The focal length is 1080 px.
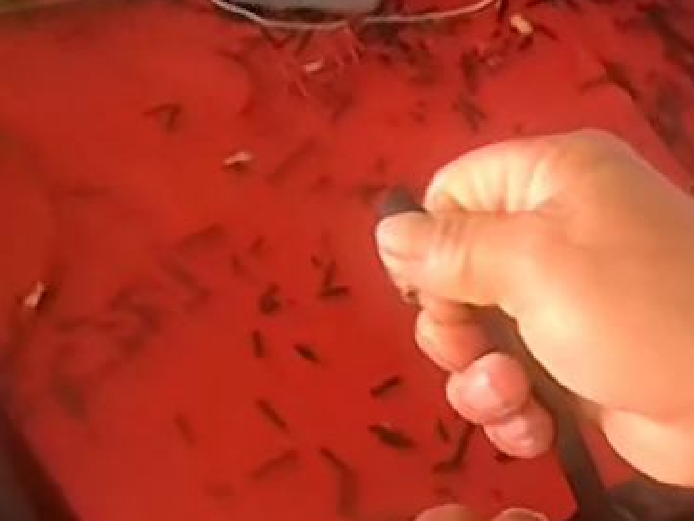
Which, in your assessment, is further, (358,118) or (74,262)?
(358,118)

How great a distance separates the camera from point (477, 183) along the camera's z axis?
26.7cm

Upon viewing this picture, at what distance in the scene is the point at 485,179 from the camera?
265 millimetres

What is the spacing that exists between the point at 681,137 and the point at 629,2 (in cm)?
33.2

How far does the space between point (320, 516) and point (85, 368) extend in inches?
13.05

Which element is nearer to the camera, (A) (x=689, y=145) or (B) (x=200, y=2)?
(A) (x=689, y=145)

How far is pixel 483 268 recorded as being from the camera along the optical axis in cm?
24.8

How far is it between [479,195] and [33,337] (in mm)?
1073

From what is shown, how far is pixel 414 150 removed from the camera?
4.684 feet

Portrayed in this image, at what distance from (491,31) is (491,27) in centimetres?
1.0

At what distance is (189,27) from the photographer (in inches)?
65.25

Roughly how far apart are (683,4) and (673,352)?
1510 millimetres

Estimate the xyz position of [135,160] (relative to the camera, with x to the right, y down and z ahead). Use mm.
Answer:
(-268, -126, 1433)

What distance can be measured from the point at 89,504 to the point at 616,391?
2.945 ft

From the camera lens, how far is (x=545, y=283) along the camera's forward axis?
228 millimetres

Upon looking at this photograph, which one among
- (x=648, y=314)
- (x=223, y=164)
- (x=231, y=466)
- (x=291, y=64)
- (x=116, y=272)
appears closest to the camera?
(x=648, y=314)

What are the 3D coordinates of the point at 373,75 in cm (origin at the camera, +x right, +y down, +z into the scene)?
(4.0, -25.8, 155.3)

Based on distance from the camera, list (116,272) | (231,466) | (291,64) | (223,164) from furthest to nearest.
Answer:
(291,64) > (223,164) > (116,272) > (231,466)

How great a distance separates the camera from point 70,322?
1.260 m

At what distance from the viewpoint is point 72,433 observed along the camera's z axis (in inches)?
44.67

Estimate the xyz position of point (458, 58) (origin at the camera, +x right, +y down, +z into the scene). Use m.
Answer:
(0.157, -0.281, 1.534)

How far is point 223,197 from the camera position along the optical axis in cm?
138.4

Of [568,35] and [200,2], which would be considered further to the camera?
[200,2]
